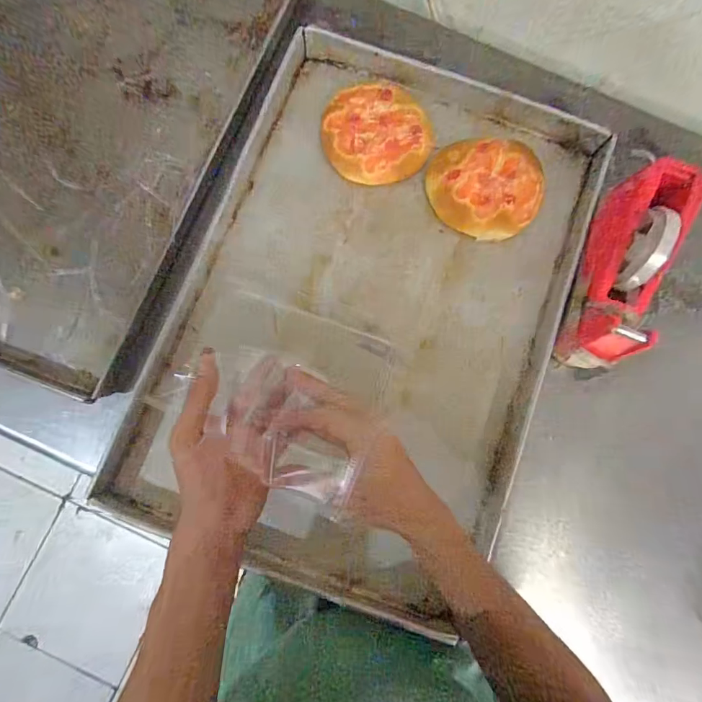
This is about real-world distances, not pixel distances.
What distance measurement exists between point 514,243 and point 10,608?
5.662ft

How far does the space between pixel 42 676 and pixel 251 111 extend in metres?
1.78

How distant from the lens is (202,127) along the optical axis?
0.52 meters

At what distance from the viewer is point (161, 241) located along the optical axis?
1.595ft

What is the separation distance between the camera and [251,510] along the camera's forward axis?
33.5 centimetres

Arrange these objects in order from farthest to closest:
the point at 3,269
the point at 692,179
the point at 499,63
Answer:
the point at 499,63
the point at 3,269
the point at 692,179

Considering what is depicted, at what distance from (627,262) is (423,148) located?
0.26 m

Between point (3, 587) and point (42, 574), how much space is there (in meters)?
0.21

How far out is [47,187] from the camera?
498 mm

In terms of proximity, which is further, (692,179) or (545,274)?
(545,274)

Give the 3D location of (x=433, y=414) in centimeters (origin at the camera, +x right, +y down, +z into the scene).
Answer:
(9.4, 7.3, 48.4)

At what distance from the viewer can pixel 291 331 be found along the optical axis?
487 mm

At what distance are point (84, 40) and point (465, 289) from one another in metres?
0.58

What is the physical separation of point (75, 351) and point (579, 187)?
0.62 meters

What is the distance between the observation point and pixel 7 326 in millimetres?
481

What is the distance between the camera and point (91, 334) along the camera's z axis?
0.48 meters

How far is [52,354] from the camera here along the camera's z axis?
473 mm

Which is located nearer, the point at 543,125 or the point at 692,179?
the point at 692,179

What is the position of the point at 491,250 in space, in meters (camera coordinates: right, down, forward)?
(0.169, -0.121, 0.511)

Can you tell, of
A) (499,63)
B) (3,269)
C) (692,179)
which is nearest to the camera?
(692,179)

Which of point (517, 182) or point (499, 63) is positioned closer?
point (517, 182)

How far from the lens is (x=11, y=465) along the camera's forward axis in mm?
1457

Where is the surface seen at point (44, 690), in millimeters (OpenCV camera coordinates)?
(-962, 1066, 1327)
